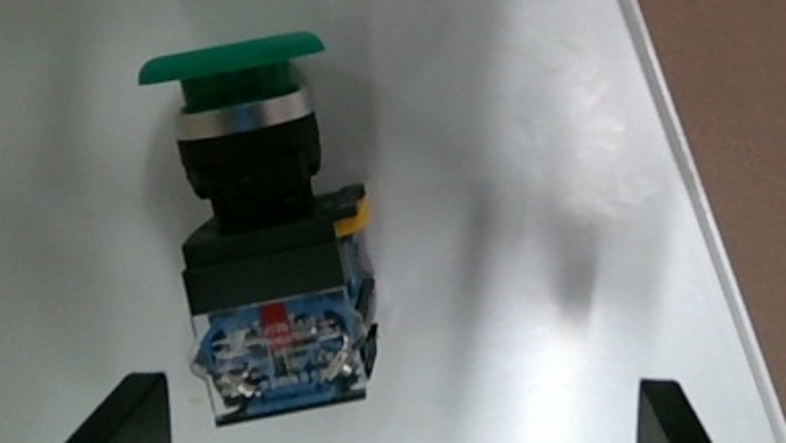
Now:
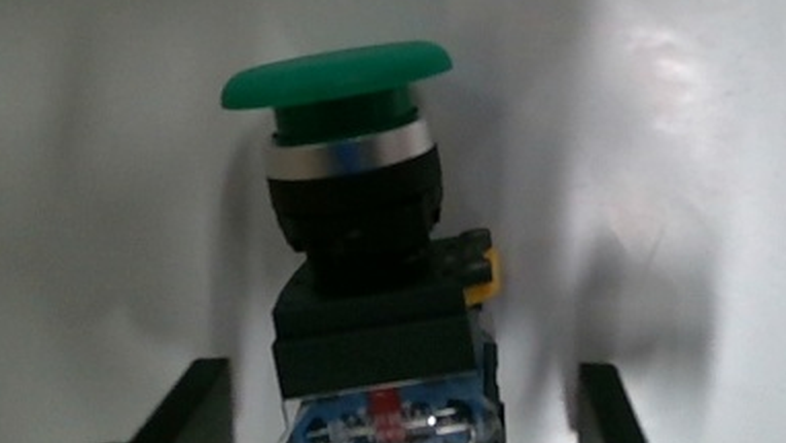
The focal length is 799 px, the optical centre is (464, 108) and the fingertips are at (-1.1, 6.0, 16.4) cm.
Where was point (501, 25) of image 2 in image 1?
[369, 18]
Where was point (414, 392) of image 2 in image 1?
[297, 306]
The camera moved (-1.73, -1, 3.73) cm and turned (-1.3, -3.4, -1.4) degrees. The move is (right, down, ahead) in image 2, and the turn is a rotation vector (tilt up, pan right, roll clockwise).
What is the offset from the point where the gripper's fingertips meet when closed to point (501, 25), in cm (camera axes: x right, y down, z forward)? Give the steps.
Match in image 1: (369, 18)
Lens distortion: small
With the camera's turn undone = (369, 18) rotated by (1.3, 3.4, 1.4) degrees = (419, -2)
Disparity in x = 419 - 501 = -82 px
Pixels from centre = 419 - 464 = -45 px
Depth = (focal length * move right - pixels from centre * move ahead) / disparity = (799 * (-1.73) - (-45) * 3.73) / (-82) = (-1382.27 - (-167.85)) / (-82) = -1214.42 / (-82) = 14.8 cm
Right of the camera = (x - centre x) * depth / focal length = (501 - 464) * 14.8 / 799 = 0.7 cm
Down from the camera = (y - centre y) * depth / focal length = (25 - 108) * 14.8 / 799 = -1.5 cm
Offset = (right, down, depth) - fingertips = (0.7, -1.5, 14.8) - (-1.1, 6.0, 16.4) = (1.8, -7.5, -1.6) cm
Between the fingers? no
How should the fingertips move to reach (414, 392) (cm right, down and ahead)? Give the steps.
Match in image 1: (297, 306)
Lens distortion: small
With the camera's turn undone = (297, 306) rotated by (1.3, 3.4, 1.4) degrees = (342, 281)
Disparity in y = 281 - 392 = -111 px
Pixels from centre = 281 - 108 = 173 px
Depth = (focal length * move down - pixels from centre * move ahead) / disparity = (799 * (-1) - 173 * 3.73) / (-111) = (-799 - 645.29) / (-111) = -1444.29 / (-111) = 13.0 cm
Right of the camera = (x - centre x) * depth / focal length = (414 - 464) * 13.0 / 799 = -0.8 cm
Down from the camera = (y - centre y) * depth / focal length = (392 - 108) * 13.0 / 799 = 4.6 cm
Offset = (right, down, depth) - fingertips = (-0.8, 4.6, 13.0) - (-1.1, 6.0, 16.4) = (0.3, -1.4, -3.4) cm
Between the fingers? maybe
